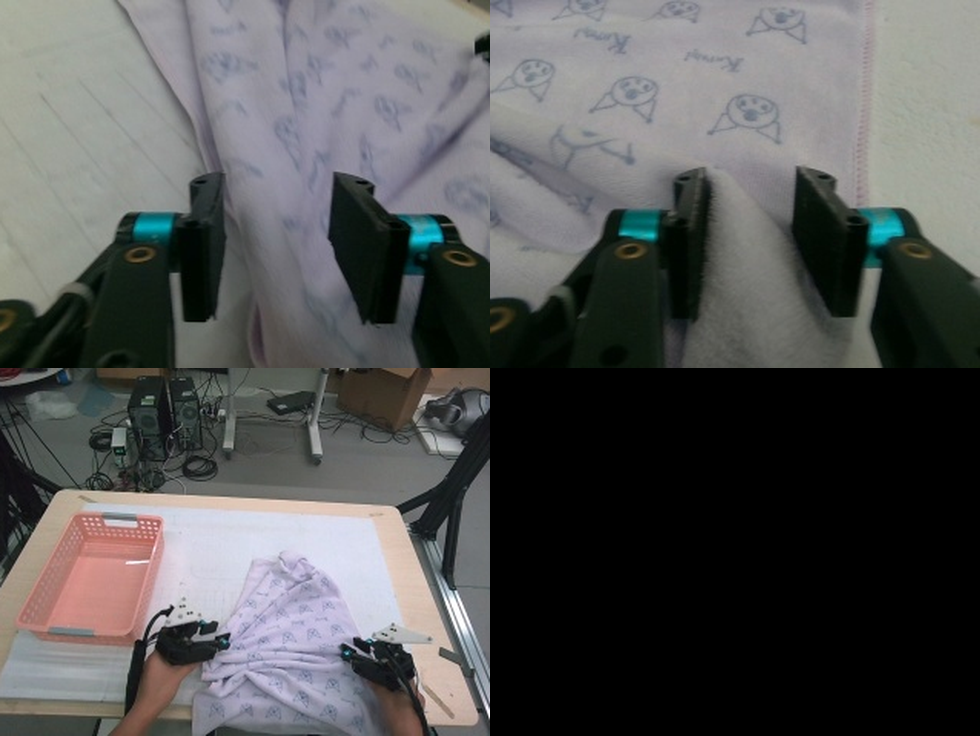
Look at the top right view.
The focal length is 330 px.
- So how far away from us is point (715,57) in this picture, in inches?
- Approx. 5.7 inches
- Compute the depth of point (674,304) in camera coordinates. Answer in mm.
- Approx. 75 millimeters
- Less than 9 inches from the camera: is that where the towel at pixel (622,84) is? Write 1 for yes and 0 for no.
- 1
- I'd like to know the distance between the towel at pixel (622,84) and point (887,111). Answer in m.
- Approx. 0.108 meters
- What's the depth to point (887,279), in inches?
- Approx. 2.7 inches
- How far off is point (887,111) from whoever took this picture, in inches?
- Approx. 5.4 inches
